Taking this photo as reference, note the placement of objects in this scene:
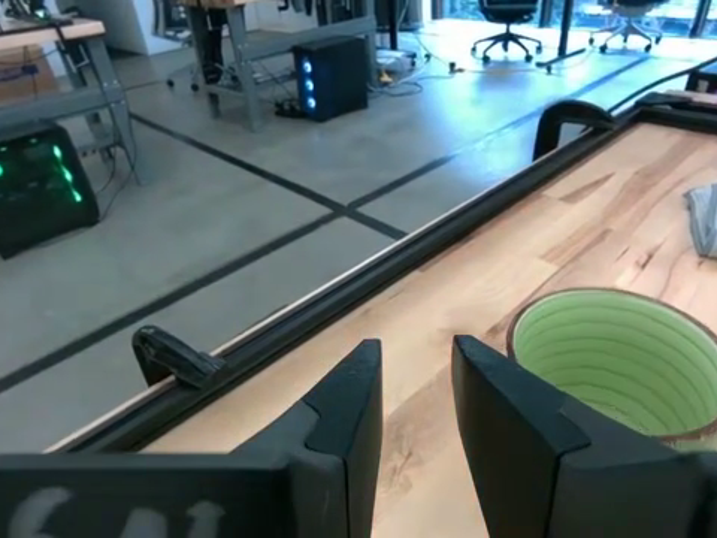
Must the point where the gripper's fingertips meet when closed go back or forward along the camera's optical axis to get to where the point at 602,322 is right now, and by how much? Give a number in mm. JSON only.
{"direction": "forward", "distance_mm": 118}

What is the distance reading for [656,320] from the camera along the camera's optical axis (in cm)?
21.5

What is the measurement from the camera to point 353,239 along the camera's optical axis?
207.3 cm

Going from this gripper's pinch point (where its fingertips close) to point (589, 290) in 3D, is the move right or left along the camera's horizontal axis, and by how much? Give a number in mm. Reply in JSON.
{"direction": "right", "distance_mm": 97}

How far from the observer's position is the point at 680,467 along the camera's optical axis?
0.038 metres

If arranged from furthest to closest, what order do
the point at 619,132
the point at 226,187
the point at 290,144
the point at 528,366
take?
the point at 290,144
the point at 226,187
the point at 619,132
the point at 528,366

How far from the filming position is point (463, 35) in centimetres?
517.2

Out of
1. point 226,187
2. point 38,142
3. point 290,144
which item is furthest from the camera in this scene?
point 290,144

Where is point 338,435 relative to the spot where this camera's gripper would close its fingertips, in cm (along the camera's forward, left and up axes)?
(-4.6, 1.5, -0.1)

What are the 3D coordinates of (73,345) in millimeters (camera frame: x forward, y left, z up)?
(1669, 977, -265)

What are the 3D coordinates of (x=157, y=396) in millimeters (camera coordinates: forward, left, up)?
(315, 130, -83)

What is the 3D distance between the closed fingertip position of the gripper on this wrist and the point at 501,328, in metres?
0.273

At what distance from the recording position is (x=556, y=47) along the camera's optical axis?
450.6cm

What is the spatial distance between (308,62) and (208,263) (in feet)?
5.853

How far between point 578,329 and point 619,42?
17.582ft

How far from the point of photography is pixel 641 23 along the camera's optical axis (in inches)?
170.36

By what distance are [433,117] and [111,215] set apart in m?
2.106

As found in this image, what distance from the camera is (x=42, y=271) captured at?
2085mm

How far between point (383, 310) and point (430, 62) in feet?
15.008

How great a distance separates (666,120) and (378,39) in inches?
177.09

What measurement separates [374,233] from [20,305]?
1430 mm

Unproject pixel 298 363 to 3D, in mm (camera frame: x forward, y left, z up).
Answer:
(350, 44, -69)

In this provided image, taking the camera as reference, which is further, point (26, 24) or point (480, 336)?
point (26, 24)

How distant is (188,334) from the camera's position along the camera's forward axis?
5.452 ft

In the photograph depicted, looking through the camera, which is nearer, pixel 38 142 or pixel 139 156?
pixel 38 142

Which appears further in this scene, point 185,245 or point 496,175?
point 496,175

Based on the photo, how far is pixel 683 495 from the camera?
3.7 cm
